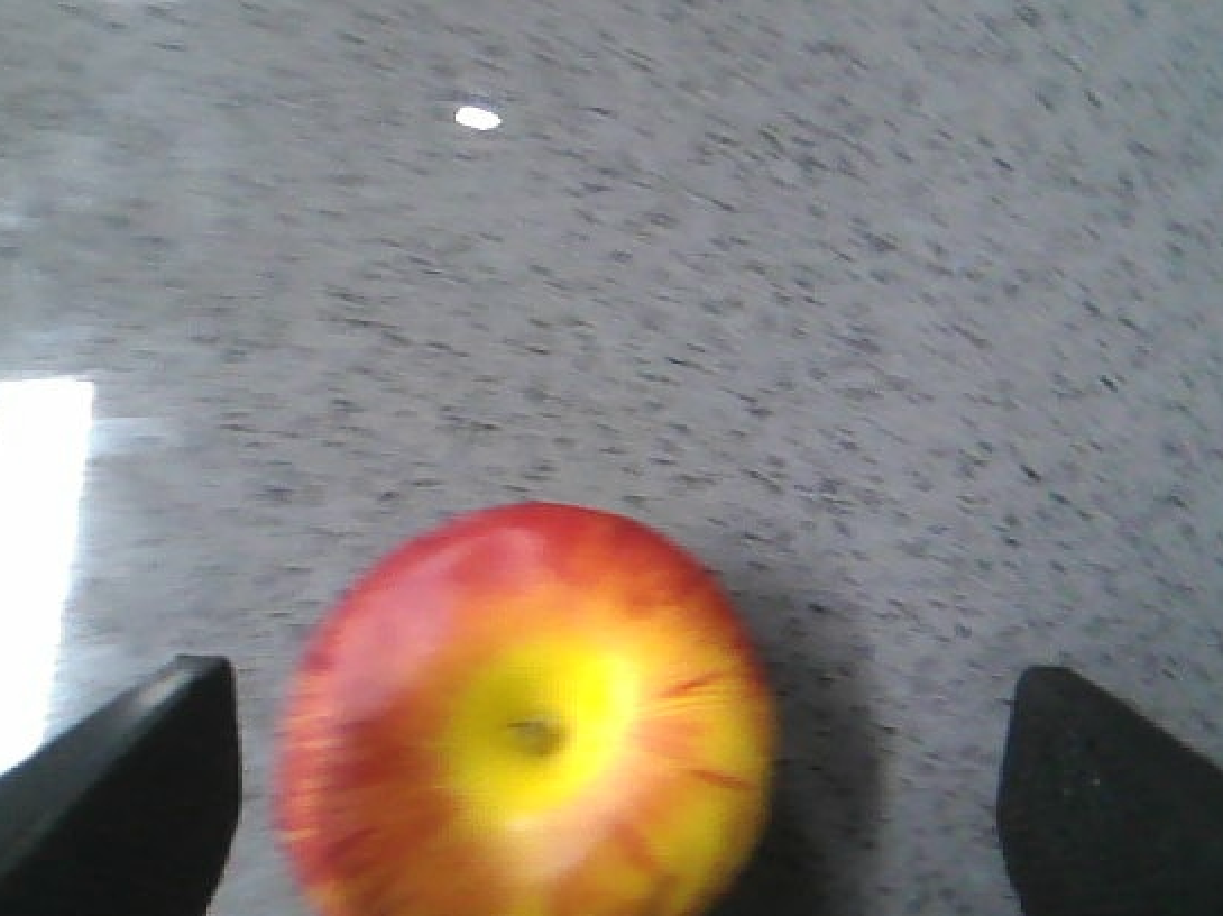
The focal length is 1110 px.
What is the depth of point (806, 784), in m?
0.210
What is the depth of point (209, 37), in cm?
24.6
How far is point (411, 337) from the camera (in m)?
0.230
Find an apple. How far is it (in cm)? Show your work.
Pixel: (526, 771)
Edges: (286, 718), (768, 787)
Size in the image = √((768 − 286)² + (787 − 718)²) = 487 px
Physical size ≈ 6.7 cm
Depth = focal length × physical size ÷ size in the image = 1110 × 6.7 ÷ 487 = 15.3 cm
